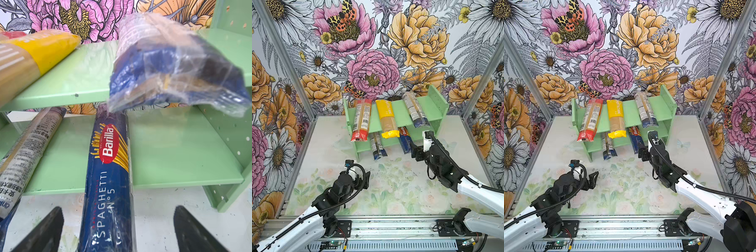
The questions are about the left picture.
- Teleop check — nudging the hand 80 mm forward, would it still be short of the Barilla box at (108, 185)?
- No.
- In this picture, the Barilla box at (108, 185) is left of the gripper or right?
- Left.
